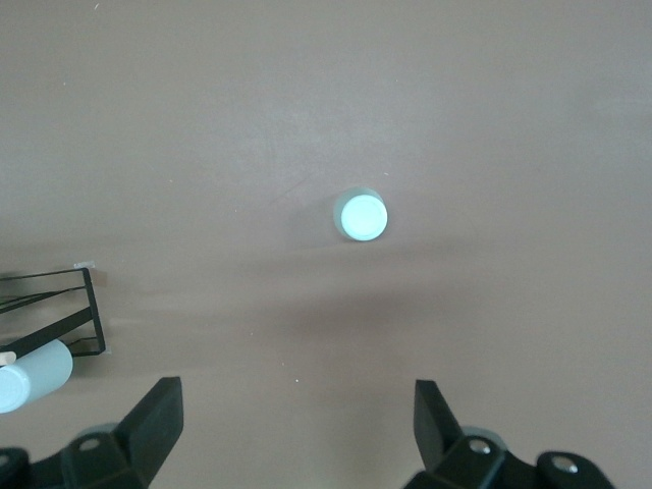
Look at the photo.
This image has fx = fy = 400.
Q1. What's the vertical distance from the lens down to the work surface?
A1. Approx. 565 mm

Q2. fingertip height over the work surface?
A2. Approx. 411 mm

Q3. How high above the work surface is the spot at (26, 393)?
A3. Approx. 138 mm

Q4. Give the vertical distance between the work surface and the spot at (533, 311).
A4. Approx. 0 mm

